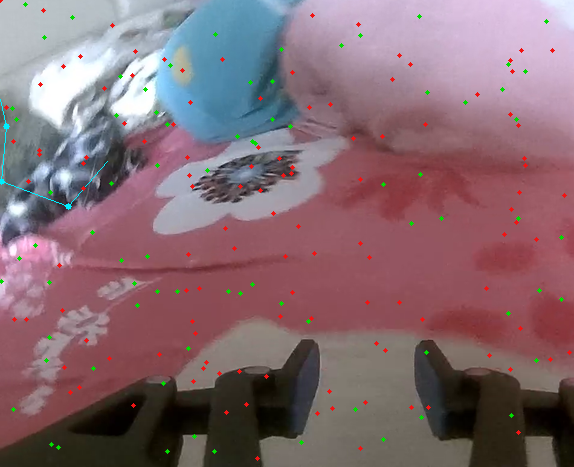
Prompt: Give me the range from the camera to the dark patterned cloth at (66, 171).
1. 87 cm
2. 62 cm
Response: 2

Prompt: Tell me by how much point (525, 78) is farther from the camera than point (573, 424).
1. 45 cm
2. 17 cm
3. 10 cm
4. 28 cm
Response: 4

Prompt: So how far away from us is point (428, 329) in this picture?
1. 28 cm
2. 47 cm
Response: 1

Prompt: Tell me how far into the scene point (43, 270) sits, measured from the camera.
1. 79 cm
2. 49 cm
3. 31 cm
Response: 2

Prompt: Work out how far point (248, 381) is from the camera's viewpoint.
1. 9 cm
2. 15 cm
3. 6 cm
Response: 1

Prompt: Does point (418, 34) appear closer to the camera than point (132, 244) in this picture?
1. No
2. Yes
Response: 2

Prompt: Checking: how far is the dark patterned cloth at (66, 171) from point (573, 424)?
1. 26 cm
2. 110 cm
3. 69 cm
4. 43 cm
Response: 3

